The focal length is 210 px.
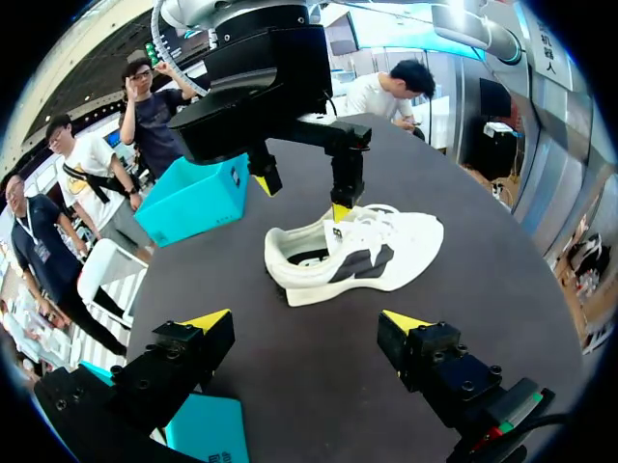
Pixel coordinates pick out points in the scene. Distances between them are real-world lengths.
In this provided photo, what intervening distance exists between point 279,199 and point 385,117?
99.1cm

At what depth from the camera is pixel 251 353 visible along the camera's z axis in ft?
0.881

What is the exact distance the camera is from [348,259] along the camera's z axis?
254 millimetres

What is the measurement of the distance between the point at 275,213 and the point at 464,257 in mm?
420

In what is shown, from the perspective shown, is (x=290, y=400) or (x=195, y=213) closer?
(x=290, y=400)

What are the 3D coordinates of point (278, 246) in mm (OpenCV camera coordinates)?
(-39, 14, 278)

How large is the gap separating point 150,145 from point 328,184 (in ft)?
3.786

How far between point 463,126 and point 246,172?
1.875m

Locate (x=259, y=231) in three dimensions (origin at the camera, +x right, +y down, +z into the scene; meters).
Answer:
(-0.109, -0.012, 0.455)

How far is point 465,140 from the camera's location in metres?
1.341

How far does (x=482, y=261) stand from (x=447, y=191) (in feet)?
0.684

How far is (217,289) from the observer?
1.201ft

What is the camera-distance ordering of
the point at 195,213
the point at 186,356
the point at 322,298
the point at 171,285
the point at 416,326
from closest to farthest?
the point at 186,356
the point at 416,326
the point at 322,298
the point at 171,285
the point at 195,213

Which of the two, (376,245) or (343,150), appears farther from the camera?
(376,245)

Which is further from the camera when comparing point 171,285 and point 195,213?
point 195,213

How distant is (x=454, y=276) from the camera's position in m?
0.272

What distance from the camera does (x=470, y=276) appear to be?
0.260 m

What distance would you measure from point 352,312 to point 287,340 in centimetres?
10.7

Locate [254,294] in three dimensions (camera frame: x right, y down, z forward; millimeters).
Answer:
(-93, 103, 343)

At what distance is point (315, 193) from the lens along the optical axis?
0.502 metres

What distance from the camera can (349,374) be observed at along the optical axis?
0.728 feet

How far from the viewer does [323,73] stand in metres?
0.105

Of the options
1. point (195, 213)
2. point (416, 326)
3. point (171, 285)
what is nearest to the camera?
point (416, 326)
